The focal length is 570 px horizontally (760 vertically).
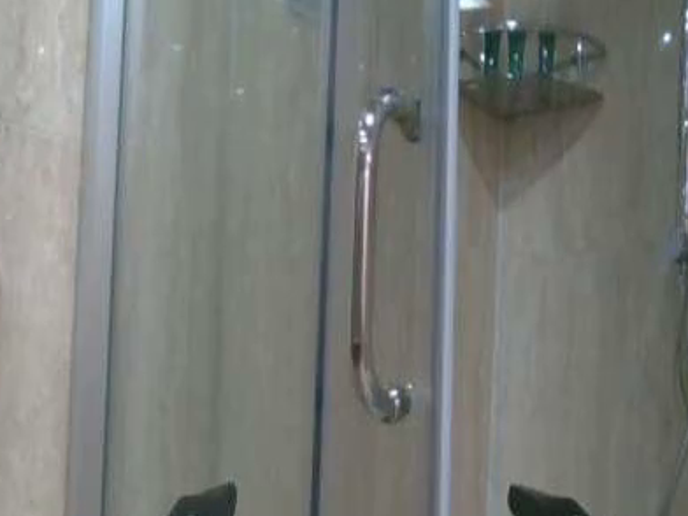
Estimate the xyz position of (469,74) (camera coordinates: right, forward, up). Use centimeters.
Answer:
(24.7, 115.2, 27.1)

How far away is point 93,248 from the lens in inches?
24.89

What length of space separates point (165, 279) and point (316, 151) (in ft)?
0.79

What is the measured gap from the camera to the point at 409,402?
348 mm

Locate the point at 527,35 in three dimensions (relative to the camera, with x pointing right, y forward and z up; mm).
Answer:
(356, 1137, 323)

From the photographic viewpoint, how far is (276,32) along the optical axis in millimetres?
456

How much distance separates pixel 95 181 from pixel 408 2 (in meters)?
0.41

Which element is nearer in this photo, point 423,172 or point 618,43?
point 423,172

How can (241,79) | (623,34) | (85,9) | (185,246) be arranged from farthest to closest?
(623,34)
(85,9)
(185,246)
(241,79)

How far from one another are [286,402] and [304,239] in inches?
3.44

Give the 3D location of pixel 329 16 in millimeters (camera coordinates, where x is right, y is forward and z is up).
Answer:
(-11, 401, 123)

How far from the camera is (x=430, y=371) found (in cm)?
34.8

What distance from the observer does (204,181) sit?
528 mm

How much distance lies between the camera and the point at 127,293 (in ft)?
2.01

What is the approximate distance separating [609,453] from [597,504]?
0.244ft

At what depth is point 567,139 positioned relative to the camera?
1.14 metres

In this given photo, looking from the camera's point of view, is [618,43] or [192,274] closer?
[192,274]

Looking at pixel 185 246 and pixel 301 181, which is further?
pixel 185 246

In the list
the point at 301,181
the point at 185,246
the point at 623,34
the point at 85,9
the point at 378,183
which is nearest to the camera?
the point at 378,183

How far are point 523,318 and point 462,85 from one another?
37.4cm

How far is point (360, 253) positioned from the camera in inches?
13.77

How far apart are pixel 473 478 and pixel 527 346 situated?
234 millimetres

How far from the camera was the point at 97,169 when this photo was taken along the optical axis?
0.64 meters
